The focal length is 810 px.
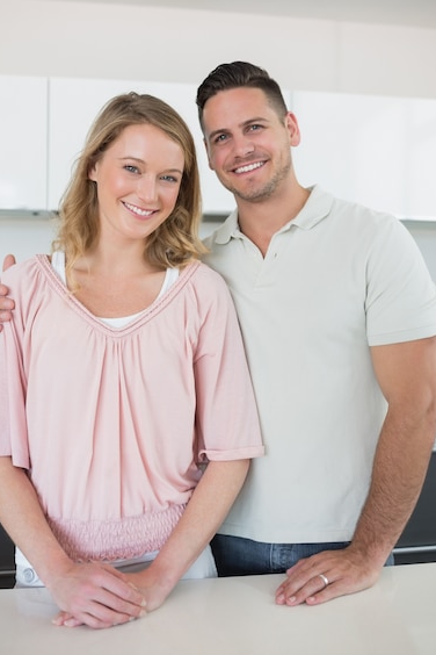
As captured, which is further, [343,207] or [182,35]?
[182,35]

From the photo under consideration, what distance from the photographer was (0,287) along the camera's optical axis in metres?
1.47

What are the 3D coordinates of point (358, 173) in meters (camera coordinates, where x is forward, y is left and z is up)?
(3.12, -0.54, 0.59)

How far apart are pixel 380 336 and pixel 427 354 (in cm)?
10

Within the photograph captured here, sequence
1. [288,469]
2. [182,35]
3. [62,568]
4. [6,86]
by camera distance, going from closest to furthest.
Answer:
[62,568] < [288,469] < [6,86] < [182,35]

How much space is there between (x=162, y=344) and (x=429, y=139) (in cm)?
211

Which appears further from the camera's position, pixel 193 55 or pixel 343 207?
pixel 193 55

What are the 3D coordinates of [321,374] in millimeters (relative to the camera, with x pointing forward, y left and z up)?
(1615, -206, -93)

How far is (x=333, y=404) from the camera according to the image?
162 centimetres

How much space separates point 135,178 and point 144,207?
0.06 meters

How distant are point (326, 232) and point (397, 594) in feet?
2.39

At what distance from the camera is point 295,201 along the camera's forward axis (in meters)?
1.77

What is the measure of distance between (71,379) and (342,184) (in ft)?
6.41

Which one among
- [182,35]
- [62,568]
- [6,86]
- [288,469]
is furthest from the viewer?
[182,35]

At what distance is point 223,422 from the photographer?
149 centimetres

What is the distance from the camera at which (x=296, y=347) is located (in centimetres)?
161

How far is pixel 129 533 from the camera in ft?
4.71

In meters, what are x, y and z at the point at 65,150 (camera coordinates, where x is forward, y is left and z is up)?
(2.88, 0.54, 0.63)

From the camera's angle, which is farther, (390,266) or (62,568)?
(390,266)

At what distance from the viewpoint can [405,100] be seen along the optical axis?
3176mm

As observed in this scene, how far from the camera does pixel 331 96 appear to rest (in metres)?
3.09

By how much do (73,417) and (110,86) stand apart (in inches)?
71.7

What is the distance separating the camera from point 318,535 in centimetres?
161
